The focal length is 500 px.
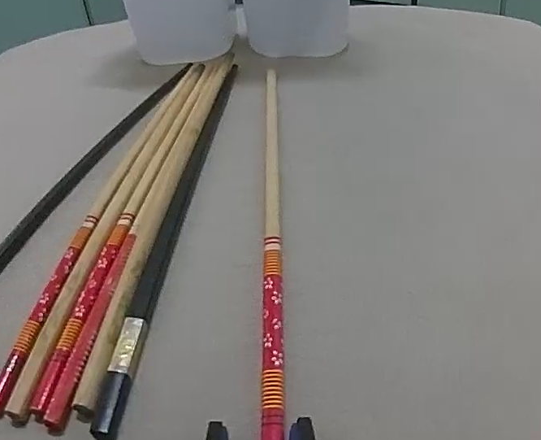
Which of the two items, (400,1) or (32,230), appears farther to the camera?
(400,1)

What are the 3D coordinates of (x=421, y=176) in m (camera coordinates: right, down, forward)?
(0.063, -0.020, 0.202)

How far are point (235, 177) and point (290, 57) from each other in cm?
13.6

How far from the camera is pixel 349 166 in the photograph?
21.2cm

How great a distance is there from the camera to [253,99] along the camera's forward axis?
0.27 m

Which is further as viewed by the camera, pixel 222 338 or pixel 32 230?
pixel 32 230

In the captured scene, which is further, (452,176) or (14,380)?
(452,176)

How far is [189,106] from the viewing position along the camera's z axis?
0.26m

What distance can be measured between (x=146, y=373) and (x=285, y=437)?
0.05 metres

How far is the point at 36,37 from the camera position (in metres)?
1.45

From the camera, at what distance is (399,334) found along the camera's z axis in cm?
14.3

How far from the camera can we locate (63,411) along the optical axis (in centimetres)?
12.8

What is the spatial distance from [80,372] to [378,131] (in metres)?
0.17

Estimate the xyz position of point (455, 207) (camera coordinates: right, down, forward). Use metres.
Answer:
(0.072, -0.006, 0.186)

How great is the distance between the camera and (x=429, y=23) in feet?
1.18

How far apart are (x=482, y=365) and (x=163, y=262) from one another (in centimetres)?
11.1

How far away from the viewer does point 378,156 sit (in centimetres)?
21.6

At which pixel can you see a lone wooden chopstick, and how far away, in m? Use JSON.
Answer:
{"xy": [271, 274], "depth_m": 0.160}
